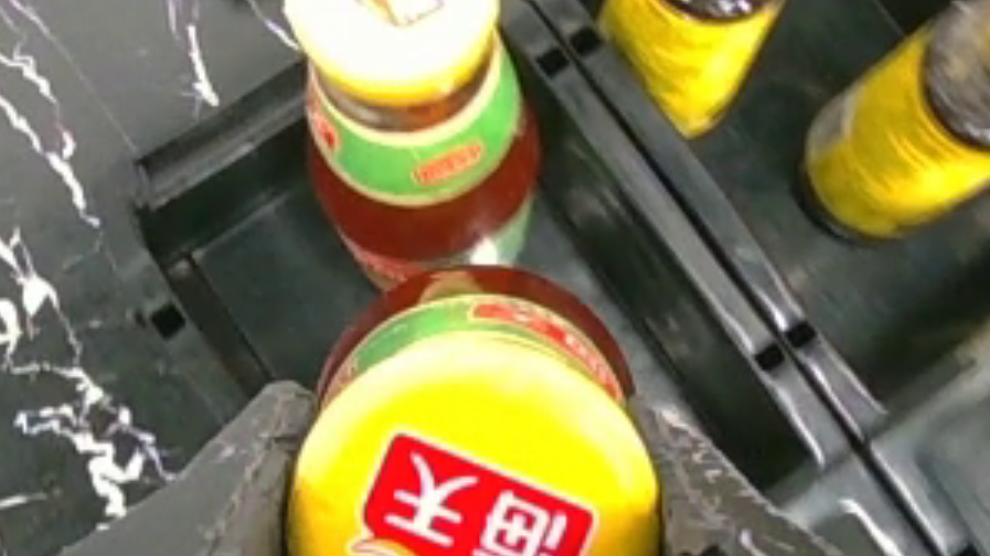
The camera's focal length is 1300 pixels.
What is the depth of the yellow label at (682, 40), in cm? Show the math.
Physical span ≈ 4.1 cm
Endpoints: (608, 3), (748, 73)
Apparent span = √((748 − 608)² + (73 − 3)²) = 157 px
Depth = focal length × physical span / apparent span = 1300 × 4.1 / 157 = 33.9 cm
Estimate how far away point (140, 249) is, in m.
0.31
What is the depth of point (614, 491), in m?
0.11
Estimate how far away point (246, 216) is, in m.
0.38
